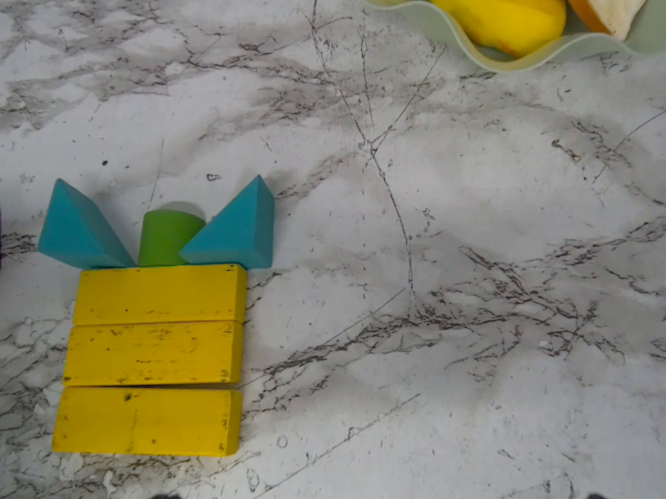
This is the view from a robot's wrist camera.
Prompt: Rotating the image by a full turn, which half holds the green stub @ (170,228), right or left?
Response: Left

Prompt: If the robot collected items in top-down order as shown in the photo, which of the yellow bar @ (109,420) or the green stub would be collected later?
Response: The yellow bar

Prompt: Ranking the objects by how close they appear to the image's bottom edge, closest first, does the yellow bar rank above the green stub?
Response: Yes

